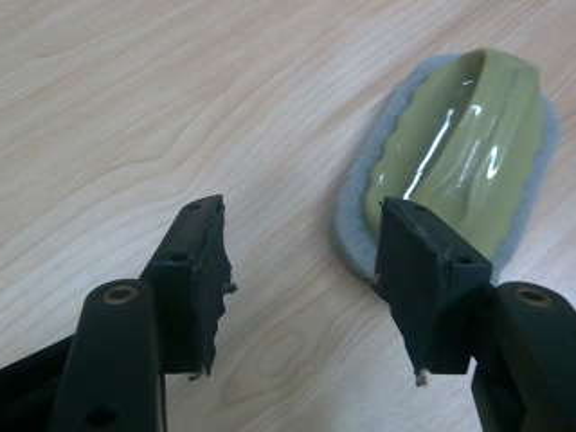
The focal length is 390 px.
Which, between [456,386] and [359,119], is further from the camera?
[359,119]

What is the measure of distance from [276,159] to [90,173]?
0.103 metres

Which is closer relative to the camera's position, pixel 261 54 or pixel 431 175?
pixel 431 175

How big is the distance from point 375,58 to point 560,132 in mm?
110

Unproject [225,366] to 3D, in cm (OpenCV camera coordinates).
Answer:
(-2.8, 6.8, 17.5)

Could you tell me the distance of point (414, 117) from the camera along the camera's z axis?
0.188 meters

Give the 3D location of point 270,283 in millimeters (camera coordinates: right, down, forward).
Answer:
(-8, 33, 189)

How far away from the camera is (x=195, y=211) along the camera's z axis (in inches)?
3.95

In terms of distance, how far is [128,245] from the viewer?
0.195 metres

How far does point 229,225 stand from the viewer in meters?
0.199

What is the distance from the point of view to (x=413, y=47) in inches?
9.51

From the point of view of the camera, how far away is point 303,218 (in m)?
0.201

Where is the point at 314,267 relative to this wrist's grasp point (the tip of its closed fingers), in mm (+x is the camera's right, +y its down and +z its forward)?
(9, 17, 78)

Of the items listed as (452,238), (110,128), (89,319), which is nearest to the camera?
(89,319)

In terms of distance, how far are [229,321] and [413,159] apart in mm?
112

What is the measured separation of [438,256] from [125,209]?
170mm

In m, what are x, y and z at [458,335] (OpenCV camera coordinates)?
(0.033, 0.024, 0.079)

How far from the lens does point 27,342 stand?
0.177 metres

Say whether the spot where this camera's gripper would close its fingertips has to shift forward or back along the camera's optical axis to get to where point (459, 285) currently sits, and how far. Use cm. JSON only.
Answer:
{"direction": "back", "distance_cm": 3.8}

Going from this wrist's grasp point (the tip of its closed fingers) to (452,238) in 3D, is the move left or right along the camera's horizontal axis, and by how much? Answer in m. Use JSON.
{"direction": "right", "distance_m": 0.031}

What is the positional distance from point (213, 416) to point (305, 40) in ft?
0.705

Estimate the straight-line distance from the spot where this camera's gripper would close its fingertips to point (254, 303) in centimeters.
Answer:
8.1

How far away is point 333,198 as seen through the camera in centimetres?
20.5

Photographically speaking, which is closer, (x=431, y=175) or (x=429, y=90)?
(x=431, y=175)

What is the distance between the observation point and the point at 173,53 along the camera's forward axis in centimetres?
24.0

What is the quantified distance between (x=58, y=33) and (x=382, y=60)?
20.9 centimetres

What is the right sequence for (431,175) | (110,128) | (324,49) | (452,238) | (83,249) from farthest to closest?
(324,49)
(110,128)
(83,249)
(431,175)
(452,238)
